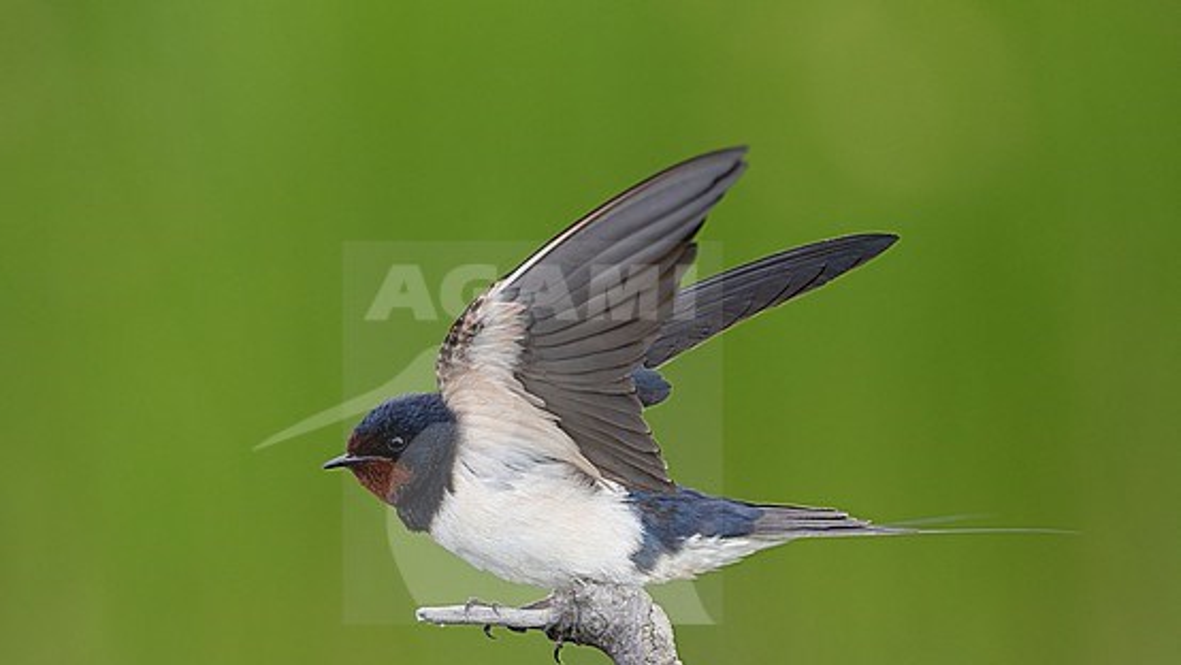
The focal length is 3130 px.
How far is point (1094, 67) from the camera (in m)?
0.983
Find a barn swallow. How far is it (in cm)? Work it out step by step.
Location: (585, 399)
Opposite edges: (440, 544), (892, 237)
Size in the image = sqrt((892 - 440)^2 + (544 - 237)^2) = 546 px
Real size ≈ 13.1 cm
Distance from the camera = focal length * real size / size in the image = 3130 * 13.1 / 546 = 75.1 cm
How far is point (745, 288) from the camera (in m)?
0.793
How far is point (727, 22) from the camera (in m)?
0.973
